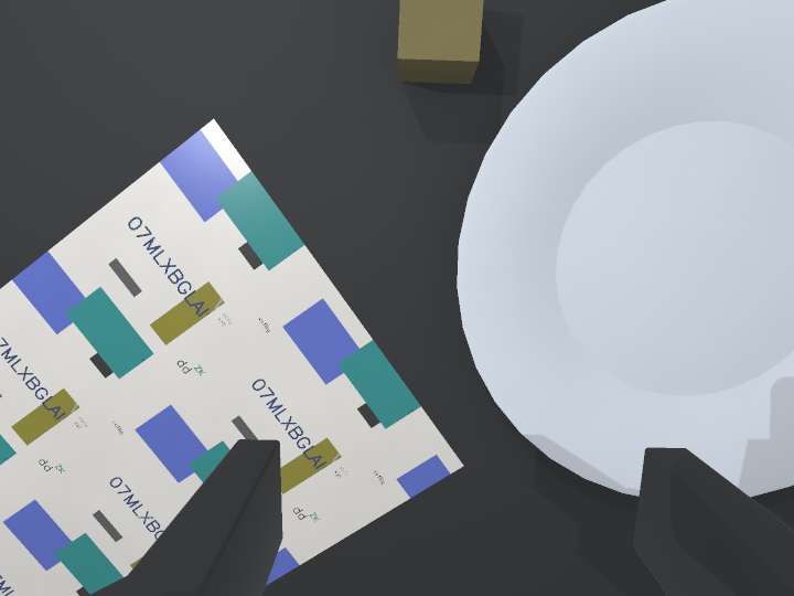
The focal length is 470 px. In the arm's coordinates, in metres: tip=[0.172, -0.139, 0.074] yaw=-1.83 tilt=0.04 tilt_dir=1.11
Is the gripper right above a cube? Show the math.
Cube: at (439, 40)
Spot straight below the gripper: (435, 330)
Gap right in the picture ~ -0.003 m
Gap up in the picture ~ 0.121 m
Picture right, in the arm's axes = (cos(yaw), sin(yaw)) = (cos(-1.83), sin(-1.83)) = (-0.256, -0.967)
Picture up, in the arm's axes = (-sin(yaw), cos(yaw)) = (0.967, -0.256)
Move = gap right * picture right + gap up * picture up = -0.003 * (-0.256, -0.967) + 0.121 * (0.967, -0.256) = (0.118, -0.028) m
Goal = tip + move = (0.172, -0.139) + (0.118, -0.028) = (0.290, -0.167) m
Length of the move = sqrt(0.118**2 + (-0.028)**2) = 0.121 m
Lined up (within 0.02 m)? 0.121 >= 0.02, so no
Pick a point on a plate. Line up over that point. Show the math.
Plate: at (645, 248)
Spot straight below the gripper: (435, 330)
Gap right in the picture ~ 0.095 m
Gap up in the picture ~ 0.042 m
Picture right, in the arm's axes = (cos(yaw), sin(yaw)) = (cos(-1.83), sin(-1.83)) = (-0.256, -0.967)
Picture up, in the arm's axes = (-sin(yaw), cos(yaw)) = (0.967, -0.256)
Move = gap right * picture right + gap up * picture up = 0.095 * (-0.256, -0.967) + 0.042 * (0.967, -0.256) = (0.016, -0.103) m
Goal = tip + move = (0.172, -0.139) + (0.016, -0.103) = (0.188, -0.242) m
Length of the move = sqrt(0.016**2 + (-0.103)**2) = 0.104 m
Lined up before moving (within 0.02 m)? 0.104 >= 0.02, so no
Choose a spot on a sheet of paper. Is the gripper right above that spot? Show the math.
Sheet of paper: at (185, 375)
Spot straight below the gripper: (435, 330)
Gap right in the picture ~ -0.127 m
Gap up in the picture ~ -0.028 m
Picture right, in the arm's axes = (cos(yaw), sin(yaw)) = (cos(-1.83), sin(-1.83)) = (-0.256, -0.967)
Picture up, in the arm's axes = (-sin(yaw), cos(yaw)) = (0.967, -0.256)
Move = gap right * picture right + gap up * picture up = -0.127 * (-0.256, -0.967) + (-0.028) * (0.967, -0.256) = (0.005, 0.130) m
Goal = tip + move = (0.172, -0.139) + (0.005, 0.130) = (0.177, -0.009) m
Length of the move = sqrt(0.005**2 + 0.130**2) = 0.130 m
Lined up (within 0.02 m)? 0.130 >= 0.02, so no
